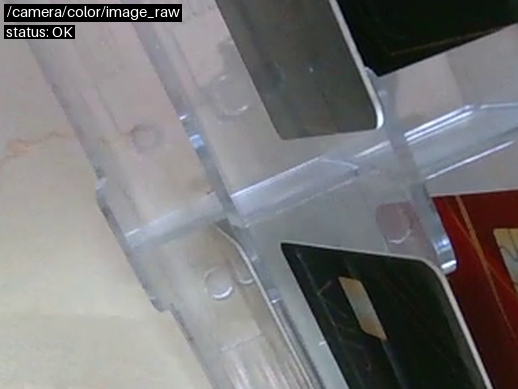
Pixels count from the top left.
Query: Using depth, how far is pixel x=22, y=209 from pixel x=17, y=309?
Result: 2.4 cm
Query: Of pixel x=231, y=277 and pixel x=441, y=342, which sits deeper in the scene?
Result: pixel x=231, y=277
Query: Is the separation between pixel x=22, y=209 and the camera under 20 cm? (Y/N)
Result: Y
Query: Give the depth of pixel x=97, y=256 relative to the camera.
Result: 15.5 cm
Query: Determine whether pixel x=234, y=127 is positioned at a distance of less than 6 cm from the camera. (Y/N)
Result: N
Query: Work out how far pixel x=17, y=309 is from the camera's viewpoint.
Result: 15.9 cm
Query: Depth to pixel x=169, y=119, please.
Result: 14.8 cm
